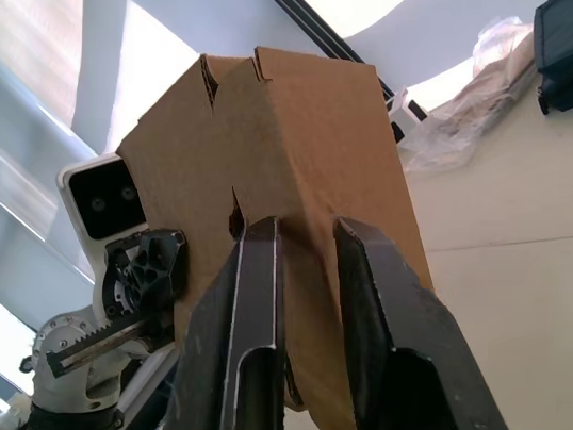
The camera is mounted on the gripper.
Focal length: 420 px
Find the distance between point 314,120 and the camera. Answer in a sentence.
Seen from the camera, point 314,120 lies at a depth of 11.0 cm.
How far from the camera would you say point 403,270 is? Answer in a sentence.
Point 403,270 is at a depth of 7.2 cm.
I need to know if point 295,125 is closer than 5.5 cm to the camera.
No.
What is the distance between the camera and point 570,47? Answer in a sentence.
From the lens, point 570,47 is about 38.8 cm away.
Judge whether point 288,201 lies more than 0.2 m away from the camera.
No.
